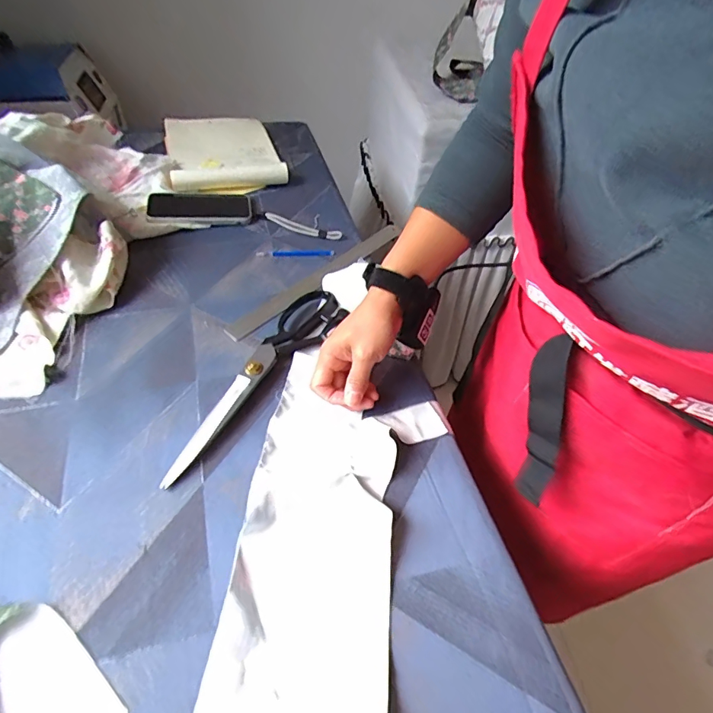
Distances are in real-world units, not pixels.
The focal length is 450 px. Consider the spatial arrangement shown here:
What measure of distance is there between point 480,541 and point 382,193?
0.990 meters

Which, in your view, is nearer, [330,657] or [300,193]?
[330,657]

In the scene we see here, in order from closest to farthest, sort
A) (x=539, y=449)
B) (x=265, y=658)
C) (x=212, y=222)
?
1. (x=265, y=658)
2. (x=539, y=449)
3. (x=212, y=222)

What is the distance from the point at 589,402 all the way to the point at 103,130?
2.666 feet

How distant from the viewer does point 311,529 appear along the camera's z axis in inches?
15.91

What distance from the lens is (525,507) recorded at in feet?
1.670

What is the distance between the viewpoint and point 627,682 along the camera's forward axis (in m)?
1.051

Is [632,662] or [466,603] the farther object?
[632,662]

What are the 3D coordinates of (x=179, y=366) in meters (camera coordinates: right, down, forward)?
(-0.204, 0.011, 0.520)

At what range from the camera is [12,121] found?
2.064 feet

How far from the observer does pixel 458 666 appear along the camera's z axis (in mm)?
349

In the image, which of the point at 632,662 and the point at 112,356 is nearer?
the point at 112,356

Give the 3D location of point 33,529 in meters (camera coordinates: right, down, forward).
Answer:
(-0.282, 0.151, 0.395)

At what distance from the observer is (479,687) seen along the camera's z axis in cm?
34.2

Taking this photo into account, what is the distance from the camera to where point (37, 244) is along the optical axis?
547 millimetres

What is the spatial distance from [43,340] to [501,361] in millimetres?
502

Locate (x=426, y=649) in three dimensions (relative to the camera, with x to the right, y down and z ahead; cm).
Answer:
(5.5, 22.9, 35.4)

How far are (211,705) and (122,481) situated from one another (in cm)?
20.5

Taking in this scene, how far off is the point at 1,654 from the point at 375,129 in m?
1.318

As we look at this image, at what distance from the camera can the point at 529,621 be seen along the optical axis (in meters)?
0.373

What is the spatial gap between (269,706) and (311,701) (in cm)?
3.0

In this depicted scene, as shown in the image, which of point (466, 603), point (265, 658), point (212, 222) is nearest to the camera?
point (265, 658)

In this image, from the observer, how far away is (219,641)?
13.35 inches
